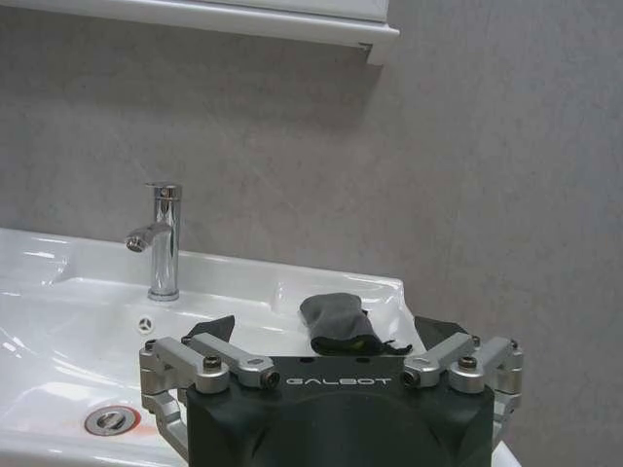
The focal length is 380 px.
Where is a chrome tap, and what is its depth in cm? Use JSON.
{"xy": [161, 235], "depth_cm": 58.5}
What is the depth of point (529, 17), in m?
0.608
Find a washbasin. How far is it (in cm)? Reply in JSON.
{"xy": [79, 315], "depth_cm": 56.9}
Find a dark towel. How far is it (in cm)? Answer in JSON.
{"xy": [336, 320], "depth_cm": 50.2}
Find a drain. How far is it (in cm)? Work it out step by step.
Pixel: (111, 420)
Edges: (86, 420), (139, 420)
Span in pixels = 139 - 86 = 53 px
Physical span ~ 6.7 cm
Depth = focal length * physical span / span in pixels = 380 * 6.7 / 53 = 48.0 cm
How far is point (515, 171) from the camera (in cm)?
64.3
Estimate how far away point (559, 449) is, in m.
0.700
